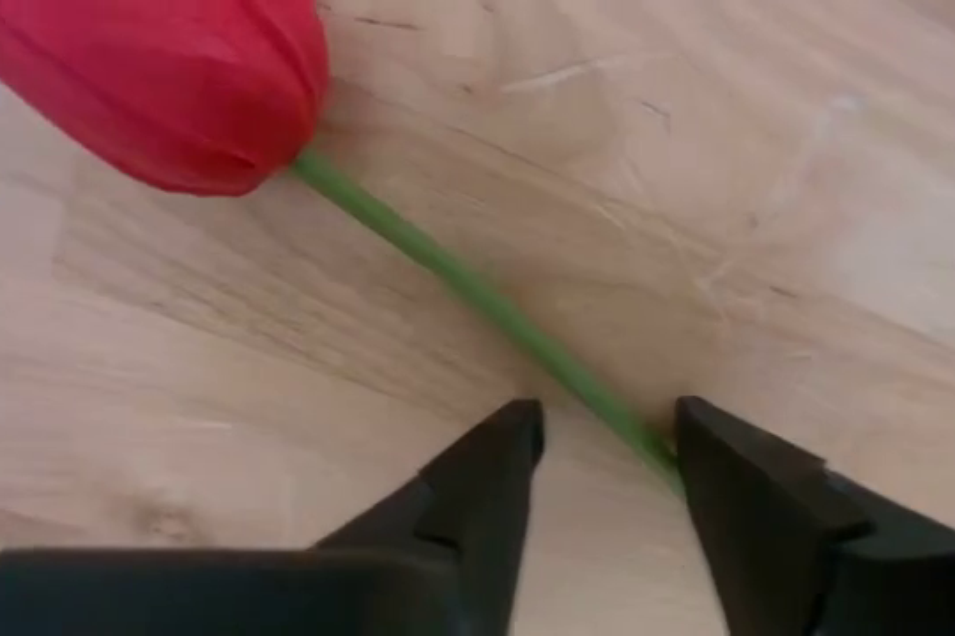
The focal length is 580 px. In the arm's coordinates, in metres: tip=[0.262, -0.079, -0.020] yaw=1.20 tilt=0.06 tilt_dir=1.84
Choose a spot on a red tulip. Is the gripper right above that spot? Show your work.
Red tulip: at (481, 302)
Going straight down, the gripper lands at: (598, 417)
Offset right in the image ~ -0.021 m
Offset up in the image ~ 0.024 m
Image right, in the arm's axes = (cos(yaw), sin(yaw)) = (cos(1.20), sin(1.20)) = (0.362, 0.932)
Image up, in the arm's axes = (-sin(yaw), cos(yaw)) = (-0.932, 0.362)
Move = offset right * image right + offset up * image up = -0.021 * (0.362, 0.932) + 0.024 * (-0.932, 0.362) = (-0.030, -0.011) m
Goal = tip + move = (0.262, -0.079) + (-0.030, -0.011) = (0.232, -0.090) m
Length of the move = sqrt((-0.030)**2 + (-0.011)**2) = 0.032 m
Lined up (within 0.02 m)? 0.032 >= 0.02, so no
